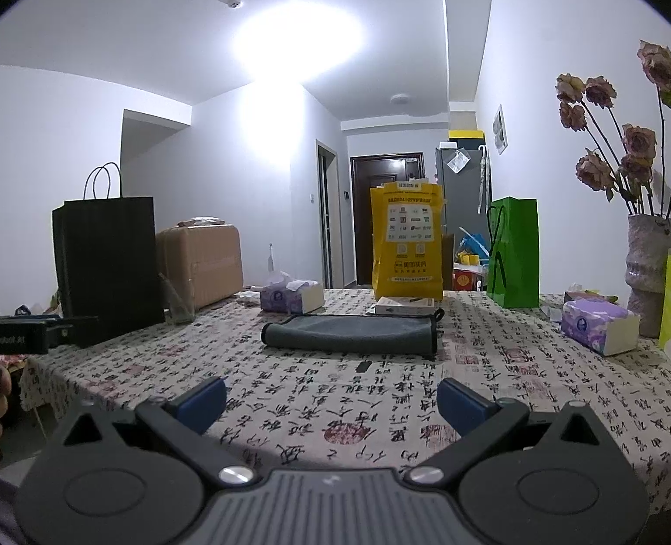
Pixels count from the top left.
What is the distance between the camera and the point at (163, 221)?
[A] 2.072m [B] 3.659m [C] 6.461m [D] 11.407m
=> B
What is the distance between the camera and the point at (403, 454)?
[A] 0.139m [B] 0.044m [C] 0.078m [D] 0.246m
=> D
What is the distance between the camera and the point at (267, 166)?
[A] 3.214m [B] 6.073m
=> A
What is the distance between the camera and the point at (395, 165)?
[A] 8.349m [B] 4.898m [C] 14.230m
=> B
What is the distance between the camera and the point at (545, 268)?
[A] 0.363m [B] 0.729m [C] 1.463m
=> C
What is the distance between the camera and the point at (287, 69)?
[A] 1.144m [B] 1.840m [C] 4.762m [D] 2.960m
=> D
